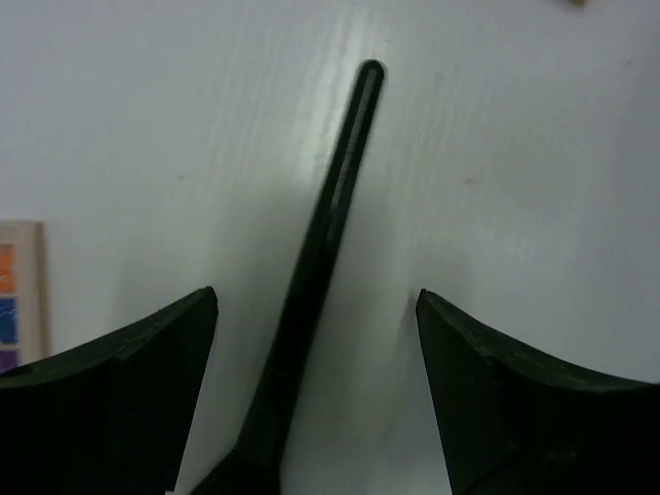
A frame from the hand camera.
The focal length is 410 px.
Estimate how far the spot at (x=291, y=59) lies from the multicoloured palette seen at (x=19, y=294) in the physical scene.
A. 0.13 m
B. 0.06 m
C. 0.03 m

A. 0.13 m

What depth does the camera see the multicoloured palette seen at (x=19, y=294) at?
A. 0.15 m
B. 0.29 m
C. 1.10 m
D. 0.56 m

A. 0.15 m

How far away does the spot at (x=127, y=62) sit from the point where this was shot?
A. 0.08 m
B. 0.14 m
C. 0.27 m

B. 0.14 m

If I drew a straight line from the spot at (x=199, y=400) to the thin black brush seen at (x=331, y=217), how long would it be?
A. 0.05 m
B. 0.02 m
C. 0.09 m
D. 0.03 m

C. 0.09 m

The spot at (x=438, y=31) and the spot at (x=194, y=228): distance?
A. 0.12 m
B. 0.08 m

A. 0.12 m

